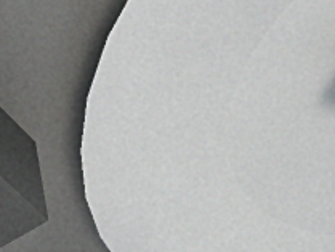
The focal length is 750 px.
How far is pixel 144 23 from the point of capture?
0.22m

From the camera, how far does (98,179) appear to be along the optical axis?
25.7 cm

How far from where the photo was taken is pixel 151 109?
247 mm

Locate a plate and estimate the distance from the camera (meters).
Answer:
(274, 126), 0.276 meters

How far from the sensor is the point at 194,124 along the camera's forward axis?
0.856 ft

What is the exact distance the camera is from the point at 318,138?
28.5 cm

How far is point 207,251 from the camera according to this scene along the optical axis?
11.86 inches
